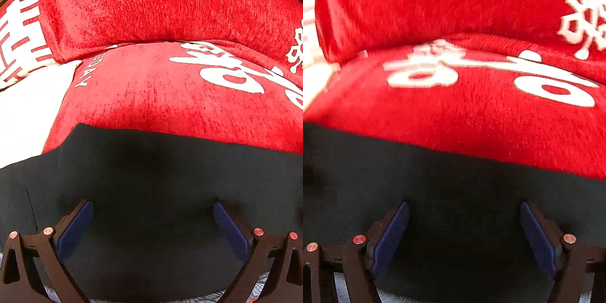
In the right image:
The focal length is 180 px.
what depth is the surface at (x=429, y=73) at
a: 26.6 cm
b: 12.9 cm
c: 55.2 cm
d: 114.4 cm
a
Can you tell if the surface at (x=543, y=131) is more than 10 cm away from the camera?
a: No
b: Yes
b
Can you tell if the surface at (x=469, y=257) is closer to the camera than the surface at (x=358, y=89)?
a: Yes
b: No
a
